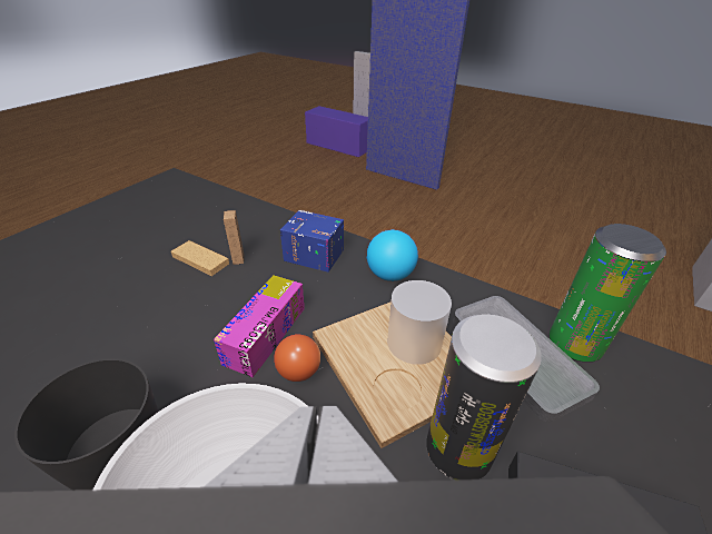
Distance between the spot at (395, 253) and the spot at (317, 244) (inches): 3.8
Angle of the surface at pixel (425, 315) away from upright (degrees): 88
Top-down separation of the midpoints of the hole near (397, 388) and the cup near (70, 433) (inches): 9.3
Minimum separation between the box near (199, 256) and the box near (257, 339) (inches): 3.7
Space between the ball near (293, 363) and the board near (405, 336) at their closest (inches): 0.4
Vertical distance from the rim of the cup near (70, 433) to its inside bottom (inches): 2.3
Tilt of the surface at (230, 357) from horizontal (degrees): 90
